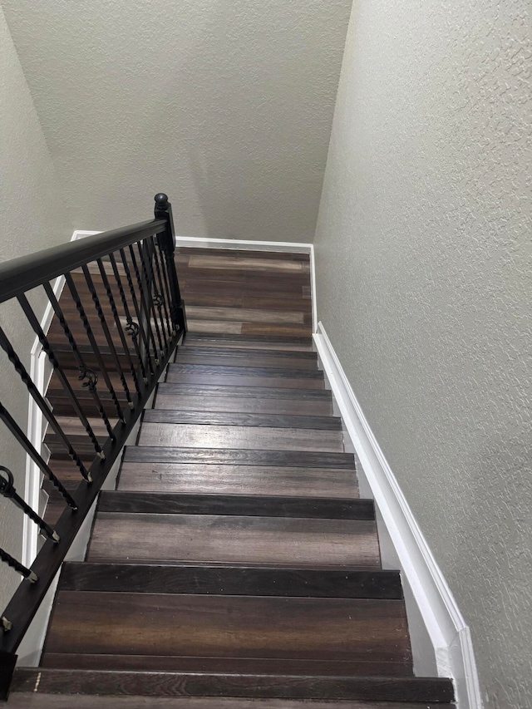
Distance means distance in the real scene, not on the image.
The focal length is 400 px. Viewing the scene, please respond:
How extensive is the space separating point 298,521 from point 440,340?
0.76 m

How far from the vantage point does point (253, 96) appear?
8.50 ft

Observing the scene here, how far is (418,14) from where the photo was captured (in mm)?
1104

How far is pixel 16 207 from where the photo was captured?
2412mm

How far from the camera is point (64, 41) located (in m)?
2.33

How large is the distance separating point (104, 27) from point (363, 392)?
2.50 m

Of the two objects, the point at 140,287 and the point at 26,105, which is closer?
the point at 140,287

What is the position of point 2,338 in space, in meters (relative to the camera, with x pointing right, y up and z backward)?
(-0.53, 0.03, -0.80)

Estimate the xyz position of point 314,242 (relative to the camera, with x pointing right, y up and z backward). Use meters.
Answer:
(0.42, 0.97, -3.47)

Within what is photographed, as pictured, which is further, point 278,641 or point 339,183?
point 339,183

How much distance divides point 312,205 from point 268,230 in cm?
47

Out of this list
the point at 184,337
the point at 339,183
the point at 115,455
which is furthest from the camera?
the point at 184,337

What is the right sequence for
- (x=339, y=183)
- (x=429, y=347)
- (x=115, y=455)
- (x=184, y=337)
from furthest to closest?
(x=184, y=337) > (x=339, y=183) > (x=115, y=455) > (x=429, y=347)

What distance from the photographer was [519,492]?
67 cm

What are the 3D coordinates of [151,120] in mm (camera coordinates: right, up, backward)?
(-775, 1584, -2713)

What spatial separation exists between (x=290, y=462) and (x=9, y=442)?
5.08ft

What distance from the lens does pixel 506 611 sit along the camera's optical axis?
0.71m

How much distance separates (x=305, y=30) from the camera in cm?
228

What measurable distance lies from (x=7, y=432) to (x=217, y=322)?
5.39 ft

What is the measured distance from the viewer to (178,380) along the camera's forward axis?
7.78ft

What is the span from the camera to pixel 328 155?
2797 mm

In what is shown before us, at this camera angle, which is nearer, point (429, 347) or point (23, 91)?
point (429, 347)

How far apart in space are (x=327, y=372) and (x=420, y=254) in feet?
4.25
